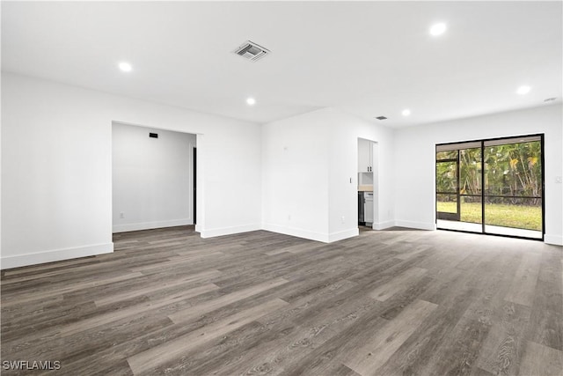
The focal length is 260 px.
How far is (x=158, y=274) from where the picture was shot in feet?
10.4

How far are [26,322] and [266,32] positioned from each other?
128 inches

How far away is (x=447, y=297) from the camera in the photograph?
8.27ft

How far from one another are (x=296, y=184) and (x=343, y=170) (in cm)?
102

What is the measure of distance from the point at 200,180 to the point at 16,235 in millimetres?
2838

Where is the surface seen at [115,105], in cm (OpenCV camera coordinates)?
(-275, -137, 424)

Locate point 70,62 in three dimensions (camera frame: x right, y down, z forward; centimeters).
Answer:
(-259, -155, 314)

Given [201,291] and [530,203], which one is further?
[530,203]

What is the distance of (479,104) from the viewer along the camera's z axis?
15.4 ft

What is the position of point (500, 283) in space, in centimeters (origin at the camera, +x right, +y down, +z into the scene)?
(244, 107, 286)

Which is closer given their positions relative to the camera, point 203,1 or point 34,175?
point 203,1

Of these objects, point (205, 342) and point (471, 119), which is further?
point (471, 119)

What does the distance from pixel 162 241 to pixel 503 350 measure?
16.5 ft

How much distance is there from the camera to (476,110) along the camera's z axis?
5.10m

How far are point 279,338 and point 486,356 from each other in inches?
53.2

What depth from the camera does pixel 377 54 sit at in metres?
2.94

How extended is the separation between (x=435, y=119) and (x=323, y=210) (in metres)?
3.45

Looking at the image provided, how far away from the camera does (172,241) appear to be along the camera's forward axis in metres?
4.98

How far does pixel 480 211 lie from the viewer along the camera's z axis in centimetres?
578

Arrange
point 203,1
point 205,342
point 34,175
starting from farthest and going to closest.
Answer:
point 34,175, point 203,1, point 205,342

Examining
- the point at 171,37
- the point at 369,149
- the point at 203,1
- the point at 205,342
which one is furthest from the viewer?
the point at 369,149

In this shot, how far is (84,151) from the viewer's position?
3961 mm

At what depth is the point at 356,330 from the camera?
1.94 m
